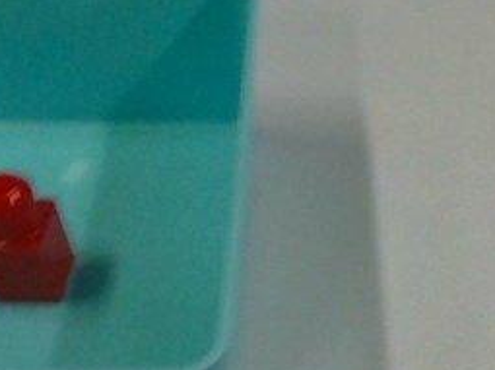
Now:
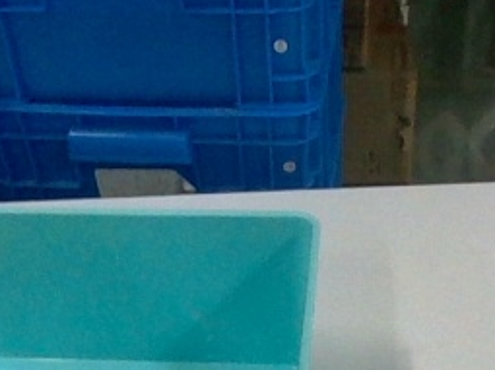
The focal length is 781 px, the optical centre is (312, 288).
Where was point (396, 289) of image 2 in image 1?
[361, 43]
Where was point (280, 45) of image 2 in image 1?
out of view
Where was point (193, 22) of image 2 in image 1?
out of view
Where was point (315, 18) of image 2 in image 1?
out of view
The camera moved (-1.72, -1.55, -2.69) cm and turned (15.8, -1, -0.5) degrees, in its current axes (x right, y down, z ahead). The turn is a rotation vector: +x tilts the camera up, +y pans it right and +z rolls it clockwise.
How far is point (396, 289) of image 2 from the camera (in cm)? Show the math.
In image 1: (361, 43)
Lens distortion: small
Corrected for the turn = (361, 43) rotated by (-15.8, 1, 0.5) degrees = (373, 266)
Shift in x = 373 − 396 = -23 px
Pixels from centre = 373 − 312 = 61 px
Depth = (focal length × move right − pixels from centre × move ahead) ÷ shift = (781 × (-1.72) − 61 × (-2.69)) ÷ (-23) = (-1343.32 − (-164.09)) ÷ (-23) = -1179.23 ÷ (-23) = 51.3 cm
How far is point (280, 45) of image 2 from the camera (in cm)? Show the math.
In image 1: out of view, so can't triangulate
Depth ≈ 60.8 cm
